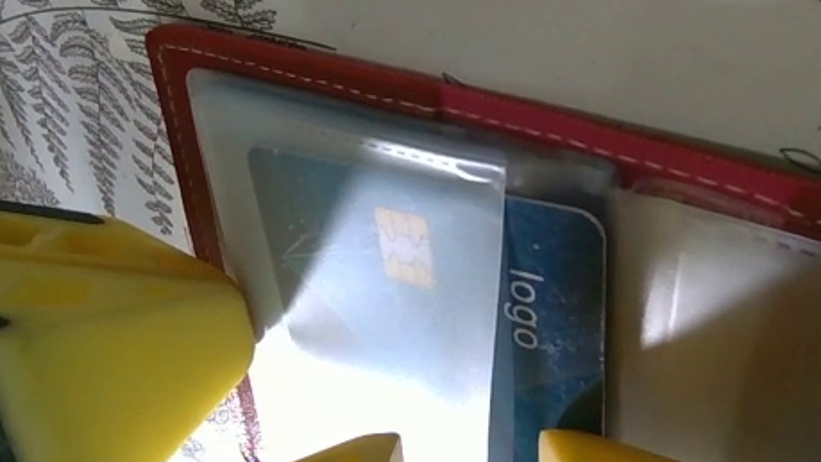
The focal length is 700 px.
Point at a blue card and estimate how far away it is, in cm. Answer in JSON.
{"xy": [551, 328], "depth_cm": 8.7}
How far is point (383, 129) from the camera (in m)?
0.091
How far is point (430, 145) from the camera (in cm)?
8.7
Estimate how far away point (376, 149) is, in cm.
9.2
